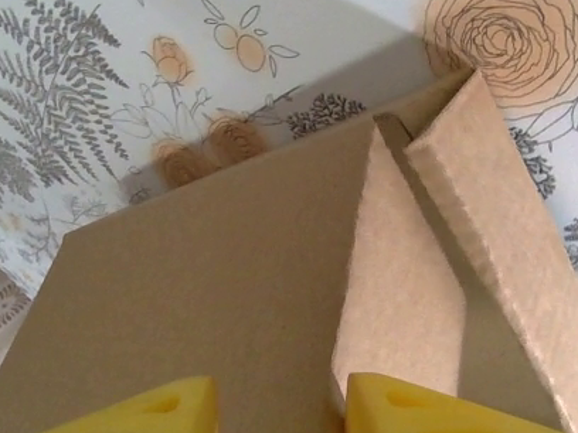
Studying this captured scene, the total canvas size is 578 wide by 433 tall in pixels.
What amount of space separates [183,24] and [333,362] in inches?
5.06

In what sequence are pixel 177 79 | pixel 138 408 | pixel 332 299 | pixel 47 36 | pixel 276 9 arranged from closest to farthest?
pixel 138 408 < pixel 332 299 < pixel 276 9 < pixel 177 79 < pixel 47 36

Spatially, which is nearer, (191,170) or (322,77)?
(322,77)

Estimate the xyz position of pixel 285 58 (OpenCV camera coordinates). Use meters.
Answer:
(-0.001, -0.049, 0.169)

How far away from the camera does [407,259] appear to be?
12.9 cm

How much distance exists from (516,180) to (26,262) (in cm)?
42.0

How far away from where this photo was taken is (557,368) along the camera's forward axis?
13.5 cm

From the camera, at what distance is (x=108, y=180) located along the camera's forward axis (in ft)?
0.924

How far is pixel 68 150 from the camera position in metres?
0.285

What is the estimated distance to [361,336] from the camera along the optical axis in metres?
0.112

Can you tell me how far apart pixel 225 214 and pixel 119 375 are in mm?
53

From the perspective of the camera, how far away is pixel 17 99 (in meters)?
0.281

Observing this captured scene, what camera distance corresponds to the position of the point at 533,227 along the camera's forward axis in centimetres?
13.9

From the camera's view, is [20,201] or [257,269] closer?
[257,269]

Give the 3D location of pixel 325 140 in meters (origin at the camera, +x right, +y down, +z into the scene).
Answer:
(0.010, -0.021, 0.152)

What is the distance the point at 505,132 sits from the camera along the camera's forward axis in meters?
0.139

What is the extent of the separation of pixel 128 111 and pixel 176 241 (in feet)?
0.278
